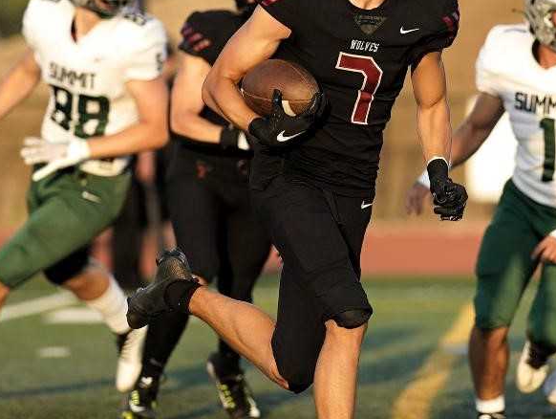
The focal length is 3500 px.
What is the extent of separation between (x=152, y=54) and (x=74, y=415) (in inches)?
55.9

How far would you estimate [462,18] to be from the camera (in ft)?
211

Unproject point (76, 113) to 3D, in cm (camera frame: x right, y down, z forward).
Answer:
(-78, -37, 1357)

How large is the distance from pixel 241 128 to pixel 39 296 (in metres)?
14.4

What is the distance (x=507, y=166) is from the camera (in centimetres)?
3689

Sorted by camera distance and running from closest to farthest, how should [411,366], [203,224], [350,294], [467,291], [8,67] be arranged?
1. [350,294]
2. [203,224]
3. [411,366]
4. [467,291]
5. [8,67]

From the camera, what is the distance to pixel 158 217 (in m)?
23.3

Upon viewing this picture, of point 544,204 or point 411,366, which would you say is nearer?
point 544,204

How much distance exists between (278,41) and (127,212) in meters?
13.1

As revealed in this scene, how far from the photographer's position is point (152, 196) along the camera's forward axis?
23.8 m

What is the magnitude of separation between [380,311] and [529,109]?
955 cm

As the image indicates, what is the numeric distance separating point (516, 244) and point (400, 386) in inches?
105

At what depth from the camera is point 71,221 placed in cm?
1318

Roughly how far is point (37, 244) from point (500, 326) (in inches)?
73.0

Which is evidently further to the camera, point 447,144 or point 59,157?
point 59,157

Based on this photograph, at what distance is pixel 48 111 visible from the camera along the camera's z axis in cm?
1395

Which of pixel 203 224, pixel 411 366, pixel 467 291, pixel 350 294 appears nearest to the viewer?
pixel 350 294

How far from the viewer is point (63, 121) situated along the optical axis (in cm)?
1365

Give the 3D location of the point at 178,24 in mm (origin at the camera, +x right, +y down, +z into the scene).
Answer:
(-1700, -3148, 59687)

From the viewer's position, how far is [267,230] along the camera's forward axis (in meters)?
10.0

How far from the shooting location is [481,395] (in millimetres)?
12368

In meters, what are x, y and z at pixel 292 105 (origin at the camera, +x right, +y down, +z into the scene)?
(0.04, -0.28, 9.44)

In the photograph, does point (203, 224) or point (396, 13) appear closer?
point (396, 13)
